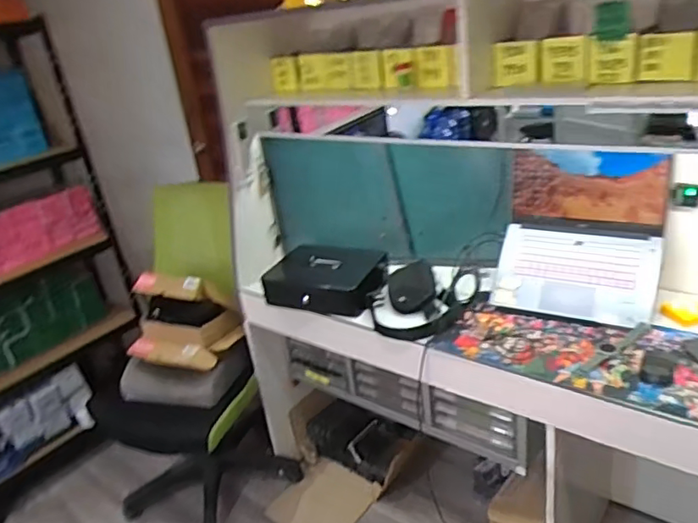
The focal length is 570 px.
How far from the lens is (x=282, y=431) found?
1944 millimetres

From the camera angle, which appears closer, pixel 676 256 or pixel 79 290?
pixel 676 256

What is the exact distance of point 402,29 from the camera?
4.835 feet

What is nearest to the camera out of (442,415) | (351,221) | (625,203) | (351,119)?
(625,203)

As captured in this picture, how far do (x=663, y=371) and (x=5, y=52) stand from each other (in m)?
2.223

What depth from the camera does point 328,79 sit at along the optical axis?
1.531 metres

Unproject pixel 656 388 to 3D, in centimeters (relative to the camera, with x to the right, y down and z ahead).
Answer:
(58.6, 24.2, 108.6)

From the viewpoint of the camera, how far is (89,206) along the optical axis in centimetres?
199.9

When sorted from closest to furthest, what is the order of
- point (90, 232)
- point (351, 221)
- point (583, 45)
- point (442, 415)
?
point (583, 45), point (442, 415), point (351, 221), point (90, 232)

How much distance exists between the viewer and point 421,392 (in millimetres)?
1550

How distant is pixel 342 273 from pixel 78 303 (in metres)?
1.240

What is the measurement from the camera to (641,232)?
1304mm

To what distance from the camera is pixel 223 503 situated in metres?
1.817

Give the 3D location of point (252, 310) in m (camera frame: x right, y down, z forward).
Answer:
(-0.289, 0.146, 1.710)

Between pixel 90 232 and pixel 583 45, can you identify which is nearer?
pixel 583 45

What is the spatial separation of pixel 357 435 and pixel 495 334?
840 millimetres

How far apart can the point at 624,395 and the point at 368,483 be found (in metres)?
1.011

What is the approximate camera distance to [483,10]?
129.5cm

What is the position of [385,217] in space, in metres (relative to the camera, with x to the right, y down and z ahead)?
(0.107, -0.132, 1.686)

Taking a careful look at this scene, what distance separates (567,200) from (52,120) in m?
1.709

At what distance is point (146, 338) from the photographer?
1692mm

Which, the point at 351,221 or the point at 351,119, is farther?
the point at 351,119

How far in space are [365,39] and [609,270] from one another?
0.891m
